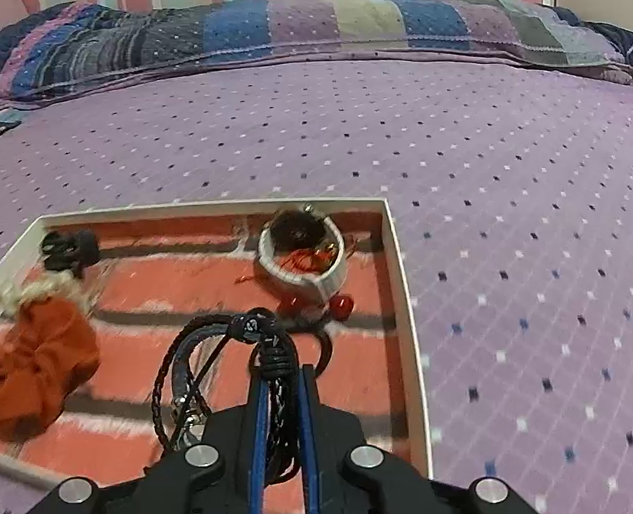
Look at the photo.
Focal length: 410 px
### Which is farther out, the orange scrunchie at column 35, row 367 or the black hair clip at column 71, row 247?
black hair clip

### Which is farther out, pixel column 136, row 149 or pixel column 335, row 88?
pixel column 335, row 88

### Which is farther out, pixel column 68, row 151 or pixel column 271, row 53?
pixel column 271, row 53

### Which is farther out, pixel column 265, row 135 or pixel column 277, row 220?
pixel column 265, row 135

